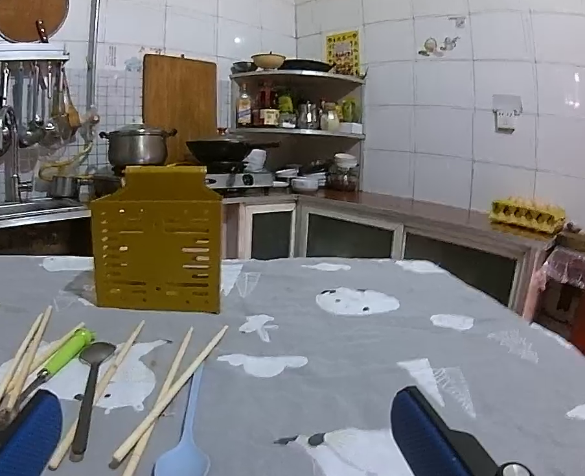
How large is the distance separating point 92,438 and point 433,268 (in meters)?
0.631

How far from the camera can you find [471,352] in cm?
38.8

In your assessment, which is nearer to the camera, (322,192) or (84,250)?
(84,250)

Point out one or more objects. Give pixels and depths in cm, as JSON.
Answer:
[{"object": "light blue spoon", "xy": [183, 460], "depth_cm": 21.0}, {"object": "green-handled fork", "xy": [68, 351], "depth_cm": 31.1}, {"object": "dark metal spoon", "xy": [92, 386], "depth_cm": 26.9}, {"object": "yellow slotted utensil holder", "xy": [157, 253], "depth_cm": 43.4}]

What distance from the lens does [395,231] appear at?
1.493 metres

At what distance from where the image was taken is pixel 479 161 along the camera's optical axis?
176.2cm

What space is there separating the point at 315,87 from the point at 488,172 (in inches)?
41.54

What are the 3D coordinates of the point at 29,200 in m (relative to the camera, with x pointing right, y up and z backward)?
(-1.066, 0.179, -1.382)

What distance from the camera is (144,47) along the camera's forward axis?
1742 mm

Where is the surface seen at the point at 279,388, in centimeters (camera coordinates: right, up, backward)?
(-0.8, -12.1, -30.9)

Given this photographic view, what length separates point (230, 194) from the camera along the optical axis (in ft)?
5.485

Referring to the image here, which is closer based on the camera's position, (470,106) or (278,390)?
(278,390)

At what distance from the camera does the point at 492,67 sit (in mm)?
1627

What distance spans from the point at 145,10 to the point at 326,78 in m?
1.024

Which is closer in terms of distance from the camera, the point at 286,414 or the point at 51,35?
the point at 286,414

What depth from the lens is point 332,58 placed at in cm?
228.2

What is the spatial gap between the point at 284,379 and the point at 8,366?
0.823 ft

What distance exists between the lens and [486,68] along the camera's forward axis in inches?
64.90
